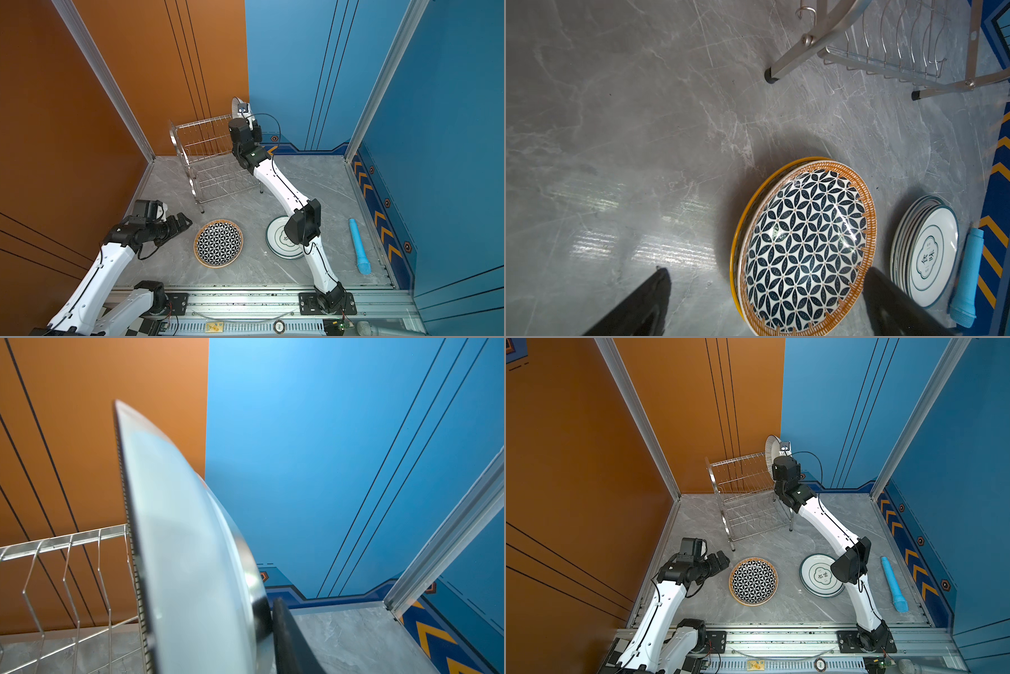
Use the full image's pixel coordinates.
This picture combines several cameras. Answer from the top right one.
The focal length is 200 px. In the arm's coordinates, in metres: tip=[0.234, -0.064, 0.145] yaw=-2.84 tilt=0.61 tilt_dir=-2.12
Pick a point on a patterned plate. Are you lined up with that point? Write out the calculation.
Patterned plate: at (808, 253)
Going straight down, the gripper lands at: (706, 207)
Gap right in the picture ≈ 0.130 m
Gap up in the picture ≈ -0.074 m
Picture right, in the arm's axes = (cos(yaw), sin(yaw)) = (cos(-2.84), sin(-2.84)) = (-0.955, -0.297)
Picture up, in the arm's axes = (-sin(yaw), cos(yaw)) = (0.297, -0.955)
Move = gap right · picture right + gap up · picture up = 0.130 · (-0.955, -0.297) + (-0.074) · (0.297, -0.955) = (-0.146, 0.032) m
Goal = tip + move = (0.234, -0.064) + (-0.146, 0.032) = (0.088, -0.032) m
Distance to move = √((-0.146)² + 0.032²) = 0.149 m
Lined up (within 0.02 m)? 0.149 ≥ 0.02, so no
